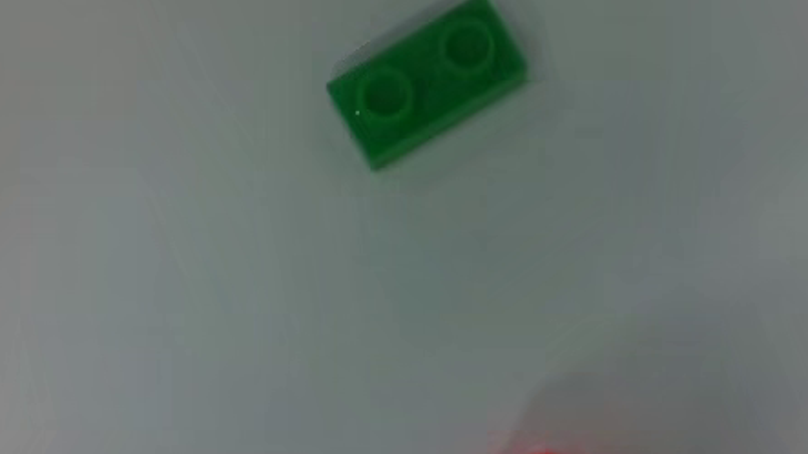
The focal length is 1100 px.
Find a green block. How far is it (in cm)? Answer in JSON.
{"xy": [462, 61], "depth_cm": 19.9}
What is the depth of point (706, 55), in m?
0.202
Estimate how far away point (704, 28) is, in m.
0.202
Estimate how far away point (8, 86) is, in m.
0.208
